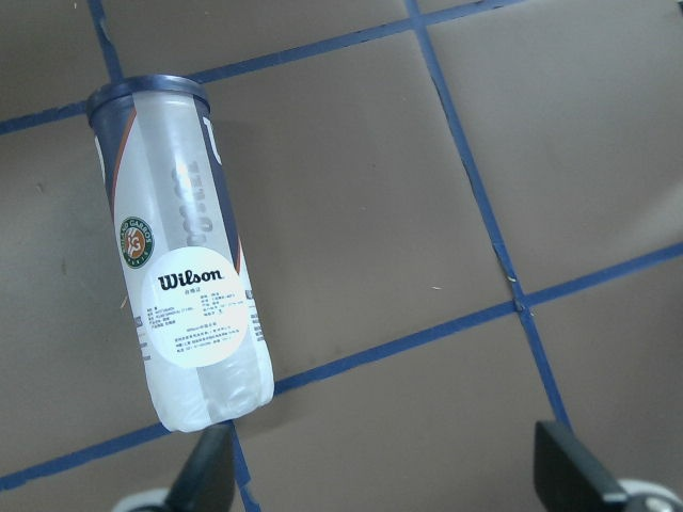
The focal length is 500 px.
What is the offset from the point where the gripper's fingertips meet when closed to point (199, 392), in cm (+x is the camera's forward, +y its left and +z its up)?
(12.0, 9.4, -1.8)

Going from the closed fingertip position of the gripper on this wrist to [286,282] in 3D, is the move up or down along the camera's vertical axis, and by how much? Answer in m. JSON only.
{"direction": "up", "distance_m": 0.040}

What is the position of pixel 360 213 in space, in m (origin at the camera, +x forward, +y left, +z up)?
(0.378, -0.013, 0.034)

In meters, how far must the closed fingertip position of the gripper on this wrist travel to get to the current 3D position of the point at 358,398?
0.206

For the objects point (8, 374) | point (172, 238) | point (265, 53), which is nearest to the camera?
point (172, 238)

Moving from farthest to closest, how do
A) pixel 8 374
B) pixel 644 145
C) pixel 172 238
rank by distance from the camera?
pixel 644 145, pixel 8 374, pixel 172 238

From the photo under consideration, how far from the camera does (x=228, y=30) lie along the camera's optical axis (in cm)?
38.3

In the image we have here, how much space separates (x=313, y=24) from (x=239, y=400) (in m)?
0.290

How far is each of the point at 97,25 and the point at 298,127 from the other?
0.169 metres

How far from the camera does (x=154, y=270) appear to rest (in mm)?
285

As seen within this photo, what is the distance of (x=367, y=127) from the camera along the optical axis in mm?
387

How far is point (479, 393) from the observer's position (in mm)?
372

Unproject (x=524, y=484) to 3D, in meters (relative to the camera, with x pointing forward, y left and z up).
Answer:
(0.368, -0.135, -0.169)

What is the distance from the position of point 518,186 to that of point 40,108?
1.202ft

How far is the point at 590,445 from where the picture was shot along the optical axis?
0.378 m

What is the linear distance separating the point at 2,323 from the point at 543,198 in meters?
0.410

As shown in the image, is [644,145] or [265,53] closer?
[265,53]

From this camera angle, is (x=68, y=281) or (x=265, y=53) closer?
(x=68, y=281)

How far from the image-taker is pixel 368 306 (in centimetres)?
37.0

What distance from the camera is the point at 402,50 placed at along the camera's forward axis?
1.307 feet

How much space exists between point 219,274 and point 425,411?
18.5cm

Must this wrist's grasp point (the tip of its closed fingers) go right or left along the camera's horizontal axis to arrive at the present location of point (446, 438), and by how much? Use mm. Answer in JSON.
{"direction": "right", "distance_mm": 64}

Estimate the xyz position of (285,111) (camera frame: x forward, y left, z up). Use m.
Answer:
(0.381, 0.044, 0.113)

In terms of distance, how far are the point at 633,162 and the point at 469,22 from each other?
0.179m

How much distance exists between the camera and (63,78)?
1.194ft

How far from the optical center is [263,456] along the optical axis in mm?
349

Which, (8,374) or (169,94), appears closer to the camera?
(169,94)
